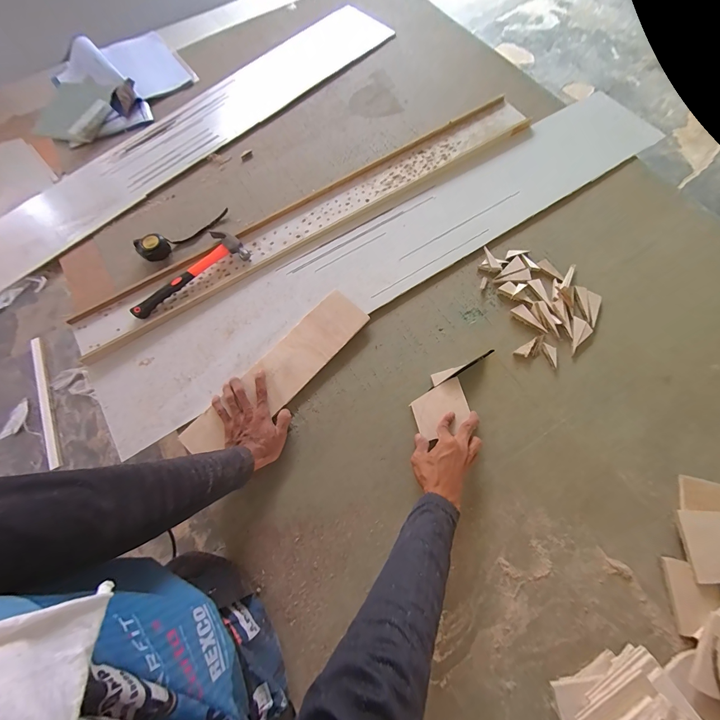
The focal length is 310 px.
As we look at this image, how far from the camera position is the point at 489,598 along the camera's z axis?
0.486m

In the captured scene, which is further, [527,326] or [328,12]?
[328,12]

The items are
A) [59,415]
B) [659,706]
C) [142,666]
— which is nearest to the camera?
[142,666]

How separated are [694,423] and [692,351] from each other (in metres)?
0.138

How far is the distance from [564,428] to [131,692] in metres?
0.640

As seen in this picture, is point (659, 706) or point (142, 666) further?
point (659, 706)

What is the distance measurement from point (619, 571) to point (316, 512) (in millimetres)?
485

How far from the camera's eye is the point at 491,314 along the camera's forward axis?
2.101 feet

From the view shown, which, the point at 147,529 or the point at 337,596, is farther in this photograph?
the point at 337,596

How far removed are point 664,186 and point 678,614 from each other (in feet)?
2.748

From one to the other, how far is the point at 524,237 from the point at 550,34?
2171 millimetres

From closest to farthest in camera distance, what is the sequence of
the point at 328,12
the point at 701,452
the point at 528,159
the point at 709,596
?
the point at 709,596 → the point at 701,452 → the point at 528,159 → the point at 328,12

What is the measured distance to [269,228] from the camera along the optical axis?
71.7 cm

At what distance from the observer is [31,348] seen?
146.6cm

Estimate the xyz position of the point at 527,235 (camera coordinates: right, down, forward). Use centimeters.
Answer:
(36.9, -27.3, 68.8)

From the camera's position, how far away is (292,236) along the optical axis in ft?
2.338

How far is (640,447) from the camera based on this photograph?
1.797 ft

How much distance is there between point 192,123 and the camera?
2.771 feet

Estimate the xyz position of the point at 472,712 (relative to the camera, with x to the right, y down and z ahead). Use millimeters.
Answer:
(157, 495, 440)

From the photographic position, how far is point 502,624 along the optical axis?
1.554ft

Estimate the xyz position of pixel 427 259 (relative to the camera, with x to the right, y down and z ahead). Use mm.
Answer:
(148, -218, 681)

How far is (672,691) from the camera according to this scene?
0.369 metres

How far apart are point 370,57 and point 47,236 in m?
0.964
